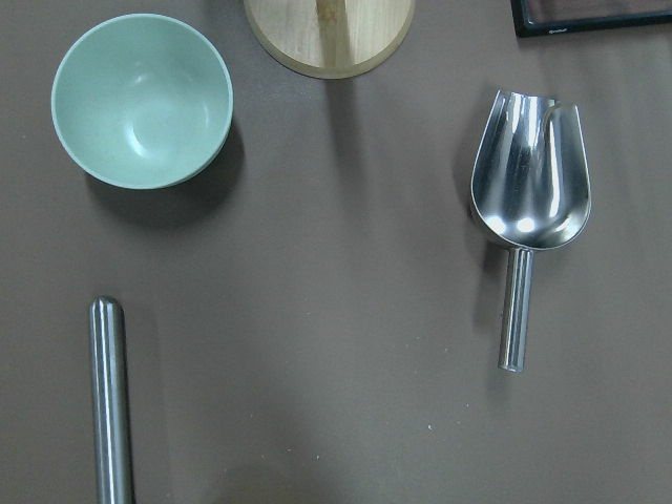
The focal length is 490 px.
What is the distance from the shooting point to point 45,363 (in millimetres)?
403

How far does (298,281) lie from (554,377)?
235mm

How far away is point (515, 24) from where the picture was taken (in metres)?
0.435

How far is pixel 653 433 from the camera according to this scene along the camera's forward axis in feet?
1.371

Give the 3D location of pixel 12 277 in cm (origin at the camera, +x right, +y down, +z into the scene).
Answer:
(-27.3, 2.3, 40.6)

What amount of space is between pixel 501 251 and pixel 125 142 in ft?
1.092

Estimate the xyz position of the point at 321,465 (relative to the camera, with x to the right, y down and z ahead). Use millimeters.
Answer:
(-13, 180, 406)

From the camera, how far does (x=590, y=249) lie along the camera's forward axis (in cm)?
42.5

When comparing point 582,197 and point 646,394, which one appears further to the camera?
point 646,394

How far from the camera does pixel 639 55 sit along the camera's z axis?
439 mm

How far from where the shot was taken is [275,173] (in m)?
0.420

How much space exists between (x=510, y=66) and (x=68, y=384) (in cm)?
46.9

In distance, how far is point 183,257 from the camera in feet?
1.354

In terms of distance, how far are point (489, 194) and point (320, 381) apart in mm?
210

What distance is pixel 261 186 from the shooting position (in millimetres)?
419

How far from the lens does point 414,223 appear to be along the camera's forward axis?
42.2 centimetres

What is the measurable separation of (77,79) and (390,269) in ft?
0.954

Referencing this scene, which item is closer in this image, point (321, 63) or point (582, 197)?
point (582, 197)

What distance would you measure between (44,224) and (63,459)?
7.72 inches

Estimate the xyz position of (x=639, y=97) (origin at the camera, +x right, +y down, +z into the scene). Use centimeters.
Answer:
(27.3, -13.8, 43.6)
